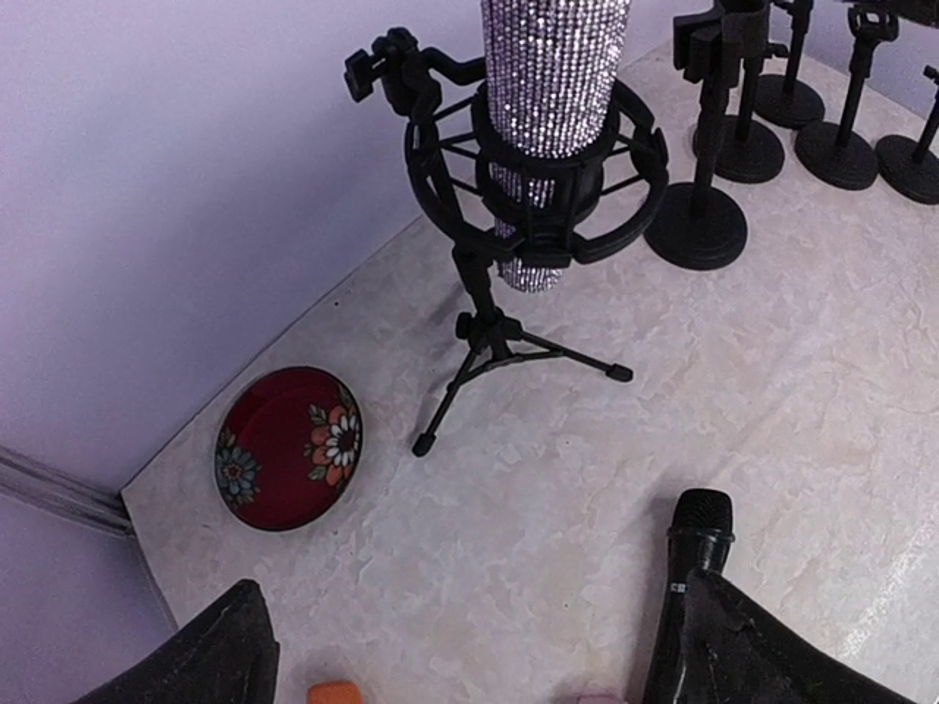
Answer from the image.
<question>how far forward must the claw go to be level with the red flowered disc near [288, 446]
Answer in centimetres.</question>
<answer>31.2 centimetres</answer>
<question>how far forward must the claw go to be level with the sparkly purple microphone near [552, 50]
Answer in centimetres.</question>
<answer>8.0 centimetres</answer>
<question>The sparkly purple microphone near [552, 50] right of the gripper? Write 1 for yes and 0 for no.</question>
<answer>1</answer>
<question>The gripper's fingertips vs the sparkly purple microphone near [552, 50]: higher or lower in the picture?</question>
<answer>Lower</answer>
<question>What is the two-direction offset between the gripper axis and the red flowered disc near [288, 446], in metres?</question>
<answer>Left 0.170 metres / down 0.193 metres</answer>
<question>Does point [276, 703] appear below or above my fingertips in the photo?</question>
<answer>Below</answer>
